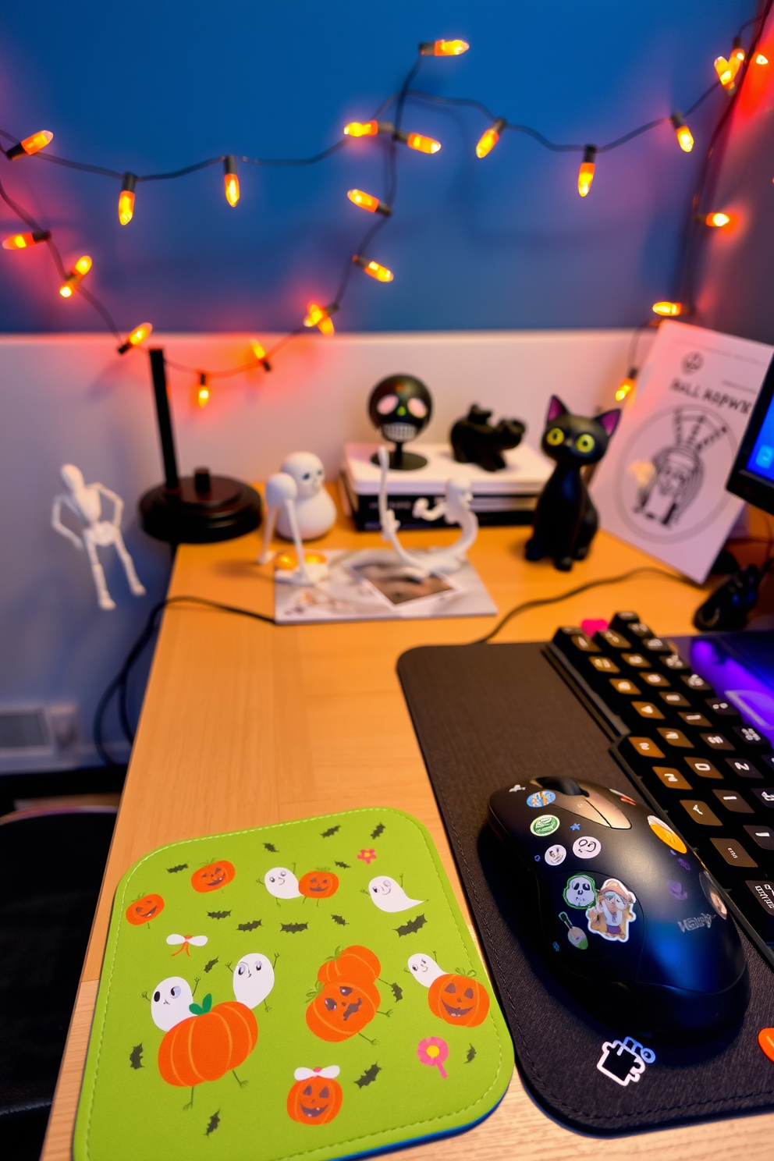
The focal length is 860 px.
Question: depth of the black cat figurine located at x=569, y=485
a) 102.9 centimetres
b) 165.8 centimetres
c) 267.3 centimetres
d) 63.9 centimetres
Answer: d

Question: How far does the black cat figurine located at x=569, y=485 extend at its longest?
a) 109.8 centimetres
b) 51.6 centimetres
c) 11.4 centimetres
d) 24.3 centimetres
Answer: c

